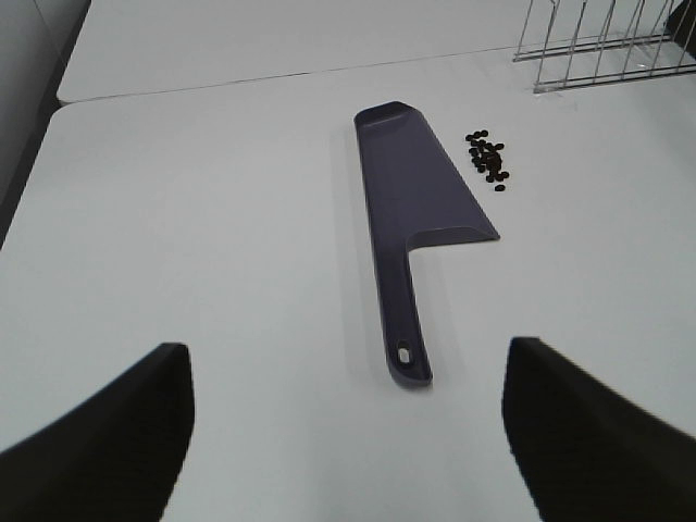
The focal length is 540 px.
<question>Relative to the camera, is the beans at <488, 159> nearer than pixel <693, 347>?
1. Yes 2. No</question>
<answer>2</answer>
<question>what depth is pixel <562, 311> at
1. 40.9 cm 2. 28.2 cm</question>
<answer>1</answer>
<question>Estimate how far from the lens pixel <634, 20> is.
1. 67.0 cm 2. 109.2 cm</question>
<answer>1</answer>
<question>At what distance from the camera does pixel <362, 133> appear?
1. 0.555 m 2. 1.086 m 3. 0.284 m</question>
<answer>1</answer>
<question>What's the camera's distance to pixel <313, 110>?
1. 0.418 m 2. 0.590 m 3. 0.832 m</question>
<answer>2</answer>
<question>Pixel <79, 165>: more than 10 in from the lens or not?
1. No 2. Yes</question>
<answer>2</answer>
